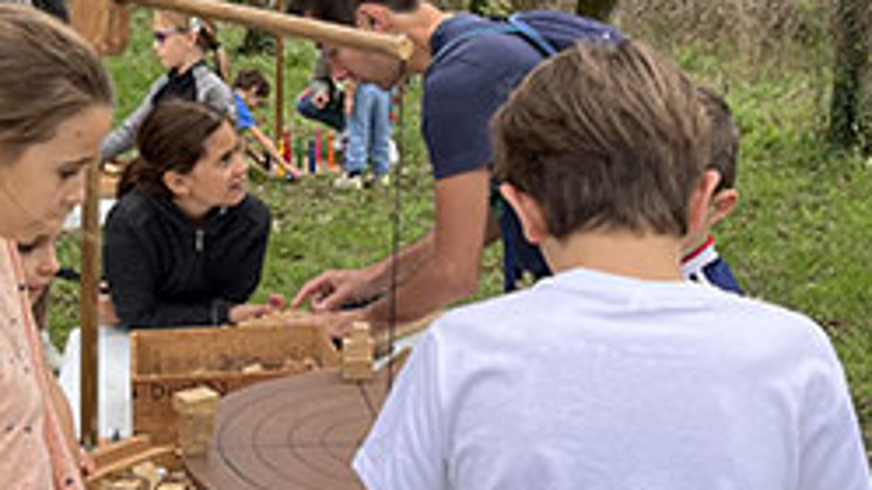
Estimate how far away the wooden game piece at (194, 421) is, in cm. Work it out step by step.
Edges: (197, 386), (196, 456)
Actual size ~ 12.2 cm
Size in the image = sqrt((197 - 196)**2 + (456 - 386)**2) = 70 px
Focal length ~ 1480 px
Depth = focal length * actual size / size in the image = 1480 * 12.2 / 70 = 257.9 cm
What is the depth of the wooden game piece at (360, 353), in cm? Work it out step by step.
Edges: (359, 321), (357, 380)
Actual size ~ 11.7 cm
Size in the image = sqrt((359 - 357)**2 + (380 - 321)**2) = 59 px
Depth = focal length * actual size / size in the image = 1480 * 11.7 / 59 = 293.5 cm
